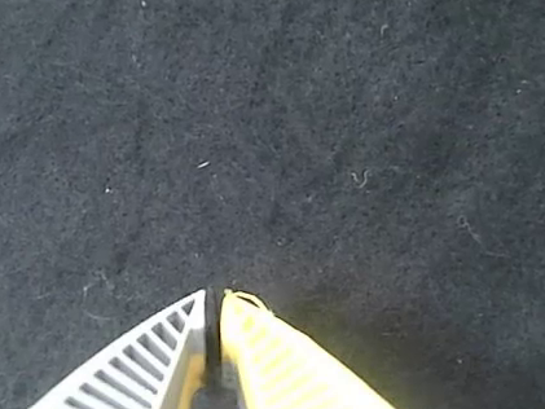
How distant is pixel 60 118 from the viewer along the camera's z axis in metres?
0.159

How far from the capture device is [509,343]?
0.435 ft

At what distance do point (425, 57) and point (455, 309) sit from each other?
0.200ft

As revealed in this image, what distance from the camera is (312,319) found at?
5.50 inches

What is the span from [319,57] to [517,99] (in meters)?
0.048

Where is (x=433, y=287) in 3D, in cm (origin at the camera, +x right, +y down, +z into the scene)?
(3.7, 1.9, 13.7)

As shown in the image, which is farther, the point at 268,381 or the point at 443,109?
the point at 443,109

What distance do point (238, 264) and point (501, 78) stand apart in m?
0.077

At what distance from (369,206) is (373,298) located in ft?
0.071

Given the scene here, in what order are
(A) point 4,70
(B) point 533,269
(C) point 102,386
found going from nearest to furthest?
(C) point 102,386, (B) point 533,269, (A) point 4,70

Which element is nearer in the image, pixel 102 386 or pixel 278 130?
pixel 102 386

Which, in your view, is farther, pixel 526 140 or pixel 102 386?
pixel 526 140

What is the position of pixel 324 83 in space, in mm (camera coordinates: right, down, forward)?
(13, -30, 150)

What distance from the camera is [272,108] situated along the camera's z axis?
151 millimetres

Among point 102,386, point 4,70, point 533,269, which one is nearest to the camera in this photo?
point 102,386

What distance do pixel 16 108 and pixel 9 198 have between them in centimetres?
2.6

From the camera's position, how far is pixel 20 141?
0.525 feet

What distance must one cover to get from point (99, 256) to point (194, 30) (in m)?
0.065

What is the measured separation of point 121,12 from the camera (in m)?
0.162

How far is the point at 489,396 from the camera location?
0.131 meters

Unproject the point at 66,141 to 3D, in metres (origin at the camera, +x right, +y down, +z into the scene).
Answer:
(-0.056, -0.017, 0.158)

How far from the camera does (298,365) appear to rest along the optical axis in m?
0.103

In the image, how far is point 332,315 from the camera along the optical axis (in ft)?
0.457
